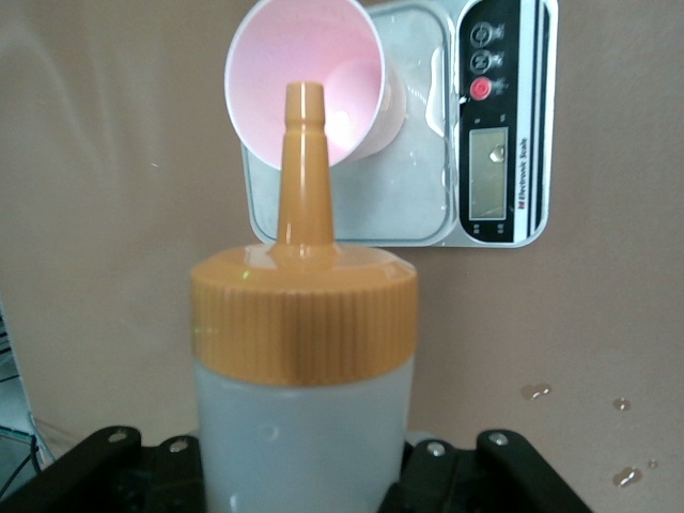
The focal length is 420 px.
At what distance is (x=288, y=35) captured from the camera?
0.19 m

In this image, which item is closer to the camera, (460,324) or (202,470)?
(202,470)

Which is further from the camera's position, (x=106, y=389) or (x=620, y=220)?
(x=106, y=389)

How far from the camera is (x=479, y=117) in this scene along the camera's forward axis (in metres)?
0.24

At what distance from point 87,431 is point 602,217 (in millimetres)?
601

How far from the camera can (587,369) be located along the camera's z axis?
0.28 meters

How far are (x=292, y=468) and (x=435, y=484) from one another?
39 millimetres

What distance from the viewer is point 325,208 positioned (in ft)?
0.30

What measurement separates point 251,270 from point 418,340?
0.851 ft

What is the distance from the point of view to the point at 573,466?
29.5 cm

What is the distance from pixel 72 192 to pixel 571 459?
505mm

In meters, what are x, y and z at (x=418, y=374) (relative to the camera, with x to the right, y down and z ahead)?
(0.058, 0.091, 0.323)

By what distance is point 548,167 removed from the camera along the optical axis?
0.783 ft

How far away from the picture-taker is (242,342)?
71 millimetres

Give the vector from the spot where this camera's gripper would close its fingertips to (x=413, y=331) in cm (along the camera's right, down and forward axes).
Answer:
(5.2, -1.5, 8.8)

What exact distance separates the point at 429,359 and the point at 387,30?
228mm

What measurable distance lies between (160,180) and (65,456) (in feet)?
1.06

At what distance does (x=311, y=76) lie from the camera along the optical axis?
232 millimetres

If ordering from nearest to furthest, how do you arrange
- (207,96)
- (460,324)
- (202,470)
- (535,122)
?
(202,470)
(535,122)
(460,324)
(207,96)

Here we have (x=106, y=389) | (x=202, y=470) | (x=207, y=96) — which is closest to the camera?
(x=202, y=470)

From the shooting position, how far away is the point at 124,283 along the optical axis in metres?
0.42

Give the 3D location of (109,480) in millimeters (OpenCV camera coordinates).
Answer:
(-53, 50, 92)

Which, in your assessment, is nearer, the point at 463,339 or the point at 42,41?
the point at 463,339

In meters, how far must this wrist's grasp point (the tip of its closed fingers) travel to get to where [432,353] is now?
0.17

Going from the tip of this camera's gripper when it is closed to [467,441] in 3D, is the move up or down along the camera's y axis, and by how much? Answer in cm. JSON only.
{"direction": "down", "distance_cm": 8.4}

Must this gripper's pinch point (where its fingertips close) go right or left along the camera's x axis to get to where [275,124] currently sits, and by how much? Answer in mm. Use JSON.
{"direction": "left", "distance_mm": 23}

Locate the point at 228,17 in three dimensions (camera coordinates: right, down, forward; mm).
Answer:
(-89, -183, 312)
